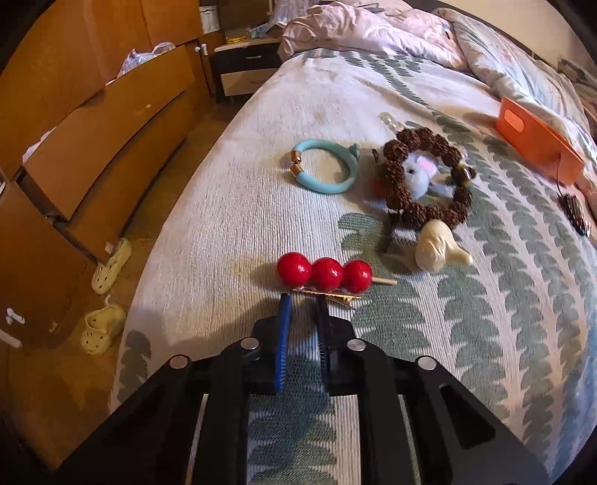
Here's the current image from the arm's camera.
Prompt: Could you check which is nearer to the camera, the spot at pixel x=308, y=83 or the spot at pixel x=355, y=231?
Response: the spot at pixel x=355, y=231

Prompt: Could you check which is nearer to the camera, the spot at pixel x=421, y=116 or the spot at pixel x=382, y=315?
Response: the spot at pixel x=382, y=315

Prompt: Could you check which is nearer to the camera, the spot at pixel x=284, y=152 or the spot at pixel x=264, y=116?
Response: the spot at pixel x=284, y=152

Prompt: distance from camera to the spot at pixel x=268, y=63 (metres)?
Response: 1.033 m

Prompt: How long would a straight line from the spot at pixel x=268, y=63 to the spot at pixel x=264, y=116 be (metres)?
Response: 1.161 m

